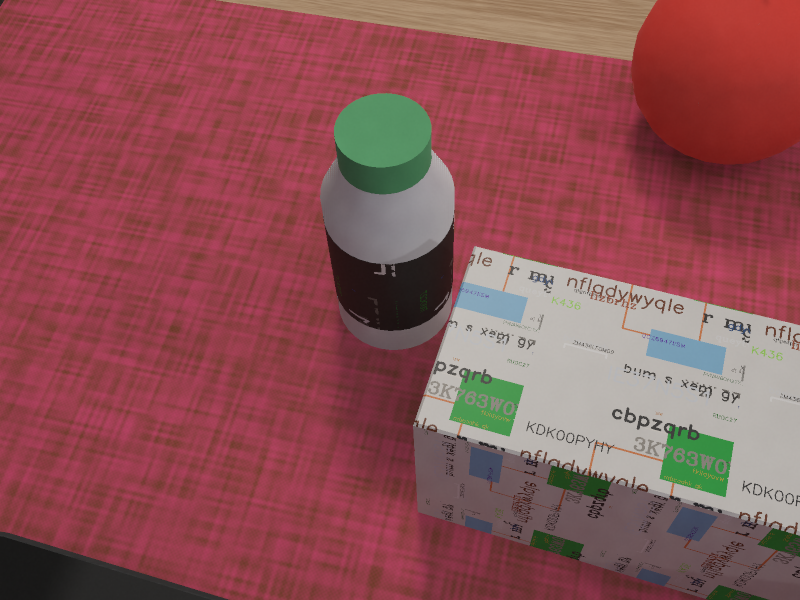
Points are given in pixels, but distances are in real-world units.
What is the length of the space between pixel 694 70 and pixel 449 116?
4.44 inches

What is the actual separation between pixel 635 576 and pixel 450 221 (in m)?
0.133

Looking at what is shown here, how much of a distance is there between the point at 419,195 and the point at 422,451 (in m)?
0.080

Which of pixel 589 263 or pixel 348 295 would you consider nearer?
pixel 348 295

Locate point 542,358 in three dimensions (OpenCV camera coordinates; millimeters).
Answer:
(41, 17, 274)

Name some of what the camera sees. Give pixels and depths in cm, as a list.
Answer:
- bottle (389, 223): 29.8 cm

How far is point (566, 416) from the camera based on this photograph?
26.4 cm

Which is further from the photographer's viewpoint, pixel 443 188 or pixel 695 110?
pixel 695 110

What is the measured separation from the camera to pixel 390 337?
0.354 metres

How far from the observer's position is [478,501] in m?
0.299

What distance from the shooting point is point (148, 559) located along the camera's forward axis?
323 mm

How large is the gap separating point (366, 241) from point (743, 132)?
6.25 inches

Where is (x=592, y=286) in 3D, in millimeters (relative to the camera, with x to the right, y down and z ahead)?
(58, -4, 286)

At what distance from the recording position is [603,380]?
26.9 cm

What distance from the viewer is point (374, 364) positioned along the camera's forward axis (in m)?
0.359

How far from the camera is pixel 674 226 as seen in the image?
388 millimetres

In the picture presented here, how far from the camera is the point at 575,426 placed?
10.32 inches

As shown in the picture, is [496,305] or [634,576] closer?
[496,305]
